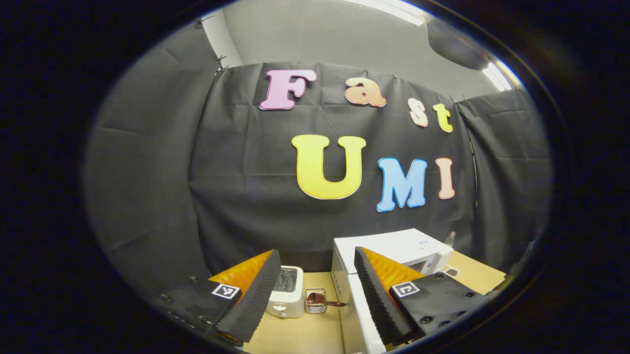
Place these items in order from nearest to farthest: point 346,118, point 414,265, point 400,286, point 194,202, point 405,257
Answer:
point 400,286, point 405,257, point 414,265, point 194,202, point 346,118

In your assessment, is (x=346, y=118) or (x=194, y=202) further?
(x=346, y=118)

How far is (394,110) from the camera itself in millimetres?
765

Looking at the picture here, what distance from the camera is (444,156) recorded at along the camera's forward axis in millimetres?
810

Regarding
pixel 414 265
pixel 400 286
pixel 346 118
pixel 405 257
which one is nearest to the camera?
pixel 400 286

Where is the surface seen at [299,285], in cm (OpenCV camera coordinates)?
(-4.9, 39.2, 39.8)

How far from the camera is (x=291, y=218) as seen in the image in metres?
0.646

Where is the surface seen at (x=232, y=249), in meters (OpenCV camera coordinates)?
(-0.388, 0.369, 0.594)

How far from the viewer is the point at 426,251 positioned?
406 millimetres

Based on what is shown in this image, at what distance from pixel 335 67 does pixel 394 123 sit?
0.544 metres

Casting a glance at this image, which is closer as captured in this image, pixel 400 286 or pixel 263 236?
pixel 400 286

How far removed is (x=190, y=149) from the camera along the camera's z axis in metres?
0.531

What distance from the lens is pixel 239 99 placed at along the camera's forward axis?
0.647m

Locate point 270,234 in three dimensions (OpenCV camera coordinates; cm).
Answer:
(-19.1, 27.0, 62.6)

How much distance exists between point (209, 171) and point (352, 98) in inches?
32.55

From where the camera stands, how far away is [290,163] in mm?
672

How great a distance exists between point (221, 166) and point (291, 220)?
0.409m

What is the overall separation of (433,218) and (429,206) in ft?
0.368

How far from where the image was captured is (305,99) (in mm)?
709

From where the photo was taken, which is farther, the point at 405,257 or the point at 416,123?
the point at 416,123

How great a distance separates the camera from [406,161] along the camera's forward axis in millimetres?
763

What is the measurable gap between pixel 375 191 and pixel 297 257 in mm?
520

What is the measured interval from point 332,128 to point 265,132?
0.320 m
